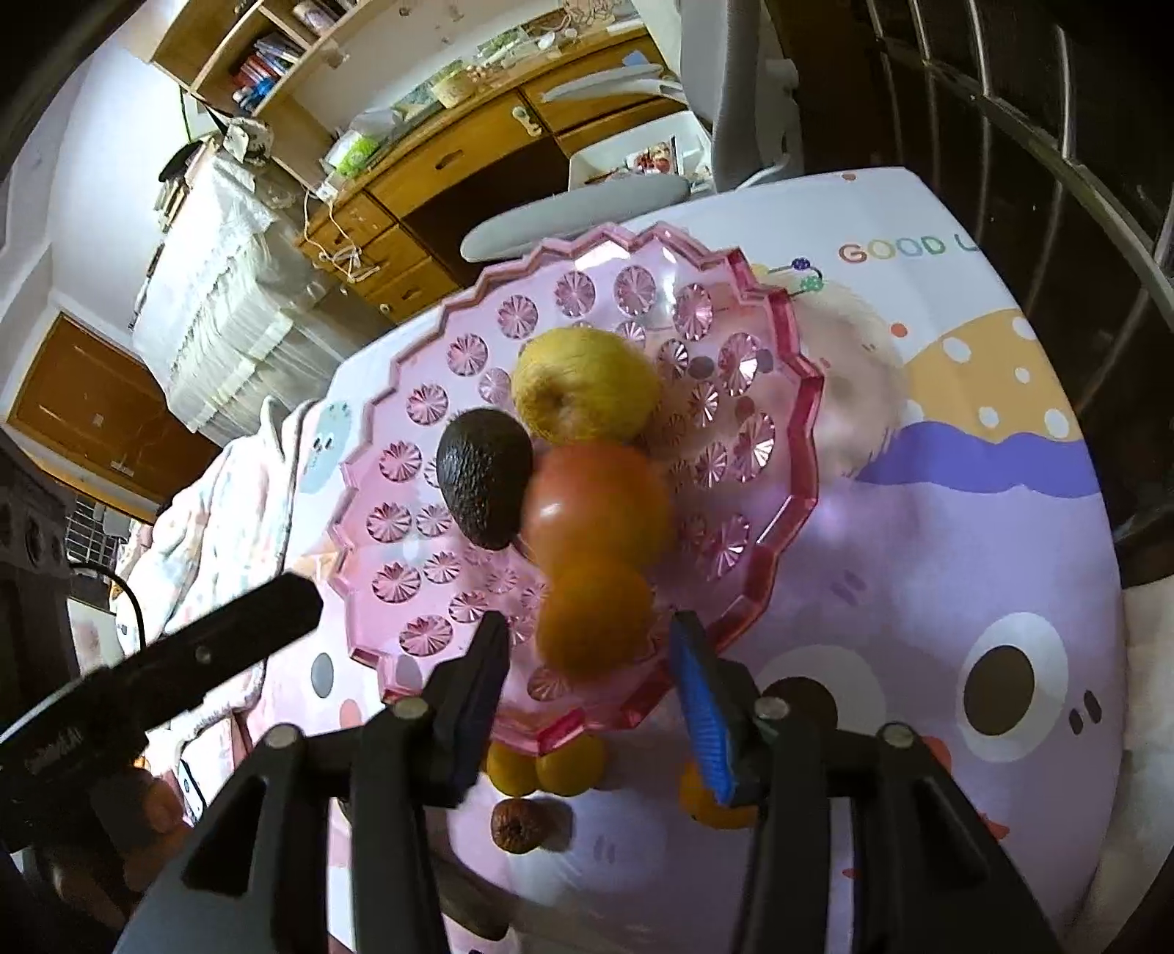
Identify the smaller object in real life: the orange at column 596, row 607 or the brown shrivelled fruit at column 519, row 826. The brown shrivelled fruit.
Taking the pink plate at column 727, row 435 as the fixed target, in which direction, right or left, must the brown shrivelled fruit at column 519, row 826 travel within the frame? Right.
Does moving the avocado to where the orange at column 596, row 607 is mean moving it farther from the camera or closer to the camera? Closer.
